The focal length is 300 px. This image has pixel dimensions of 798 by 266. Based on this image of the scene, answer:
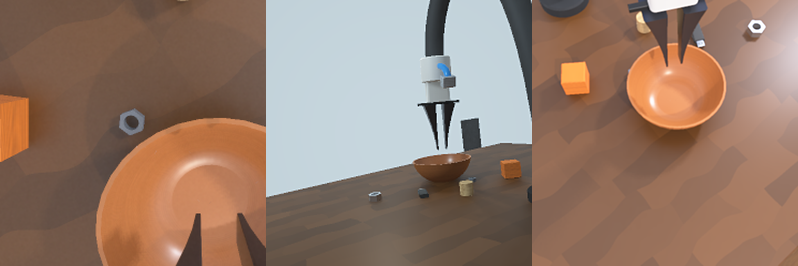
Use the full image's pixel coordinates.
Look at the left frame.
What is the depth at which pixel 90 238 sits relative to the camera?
0.256m

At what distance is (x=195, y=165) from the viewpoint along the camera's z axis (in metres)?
0.223

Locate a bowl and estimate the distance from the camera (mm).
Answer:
[217,190], 225 mm

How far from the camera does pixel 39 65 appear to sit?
9.12 inches

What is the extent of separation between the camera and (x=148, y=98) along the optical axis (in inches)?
8.78

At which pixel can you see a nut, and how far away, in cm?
[127, 127], 22.5 cm

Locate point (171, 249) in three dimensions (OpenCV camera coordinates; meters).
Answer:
(0.030, 0.090, 0.233)

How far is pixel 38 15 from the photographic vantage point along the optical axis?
22.4 cm

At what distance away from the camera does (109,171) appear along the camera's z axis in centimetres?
24.0

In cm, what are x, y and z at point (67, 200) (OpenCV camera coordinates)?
(-4.9, 5.2, 25.1)

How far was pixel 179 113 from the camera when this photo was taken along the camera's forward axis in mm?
221

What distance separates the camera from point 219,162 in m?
0.219
